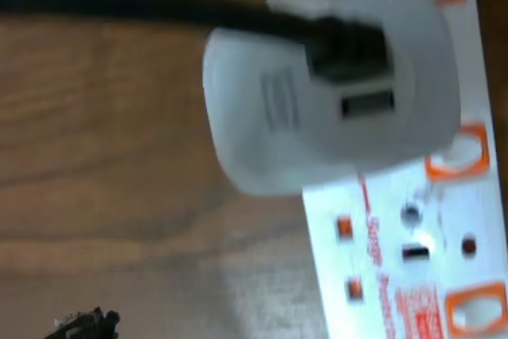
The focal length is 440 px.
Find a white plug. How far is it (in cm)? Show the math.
Pixel: (307, 132)
Edges: (210, 122), (454, 65)
Apparent size = √((454 − 210)² + (122 − 65)²) = 251 px
True size ≈ 6.4 cm
Depth = focal length × true size ÷ apparent size = 440 × 6.4 ÷ 251 = 11.2 cm
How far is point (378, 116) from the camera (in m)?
0.107
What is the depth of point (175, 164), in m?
0.184
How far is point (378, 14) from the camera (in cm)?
10.4
